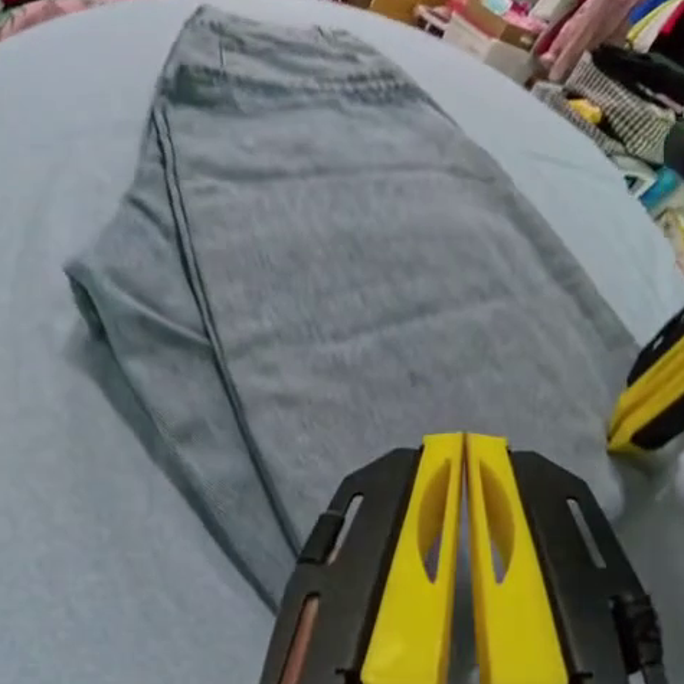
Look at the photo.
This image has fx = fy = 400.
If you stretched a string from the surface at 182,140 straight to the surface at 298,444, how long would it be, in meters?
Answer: 0.227 meters.
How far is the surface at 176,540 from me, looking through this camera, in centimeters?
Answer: 15.3 centimeters.
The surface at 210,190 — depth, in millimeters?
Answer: 246 millimeters.
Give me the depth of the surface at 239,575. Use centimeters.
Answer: 14.8 centimeters.
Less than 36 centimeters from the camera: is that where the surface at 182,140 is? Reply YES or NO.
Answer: YES.
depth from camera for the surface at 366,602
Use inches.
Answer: 2.6 inches.
